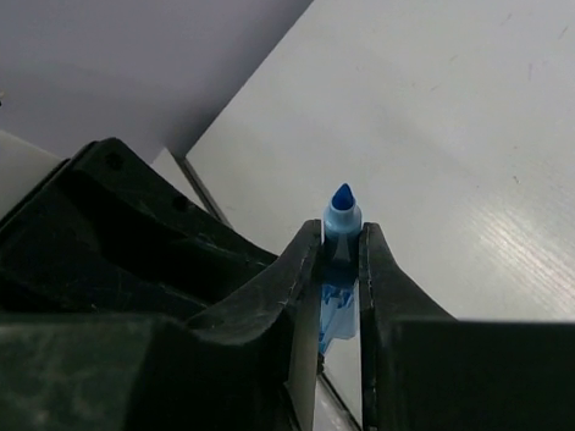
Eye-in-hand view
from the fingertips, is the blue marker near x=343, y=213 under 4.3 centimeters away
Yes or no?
yes
